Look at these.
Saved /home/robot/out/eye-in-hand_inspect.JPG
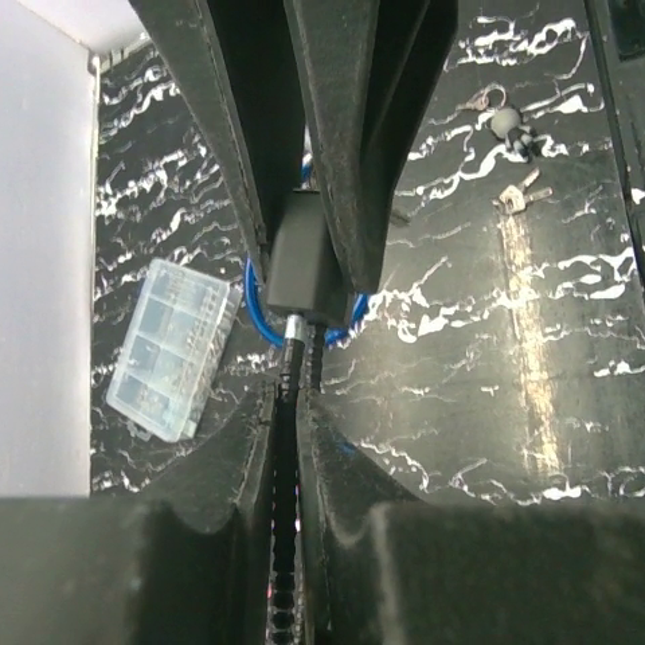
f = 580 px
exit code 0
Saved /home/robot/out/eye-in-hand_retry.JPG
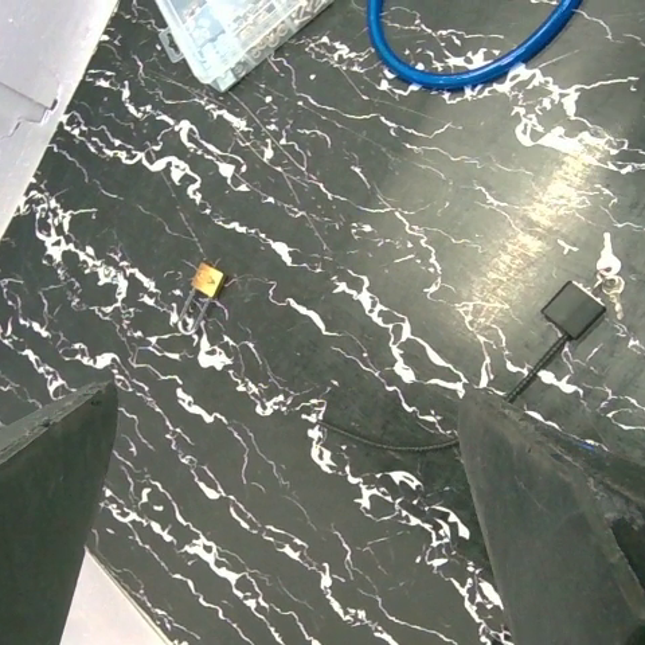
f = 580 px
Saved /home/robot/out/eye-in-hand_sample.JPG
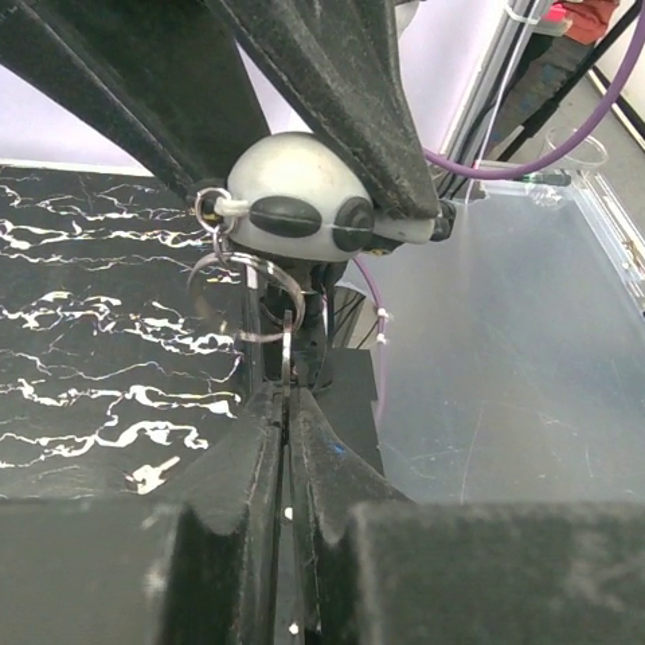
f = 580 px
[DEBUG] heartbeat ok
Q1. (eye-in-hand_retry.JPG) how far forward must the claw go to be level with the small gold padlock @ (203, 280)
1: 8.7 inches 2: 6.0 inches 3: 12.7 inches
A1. 3

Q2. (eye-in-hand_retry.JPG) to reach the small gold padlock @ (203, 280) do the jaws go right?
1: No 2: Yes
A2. 1

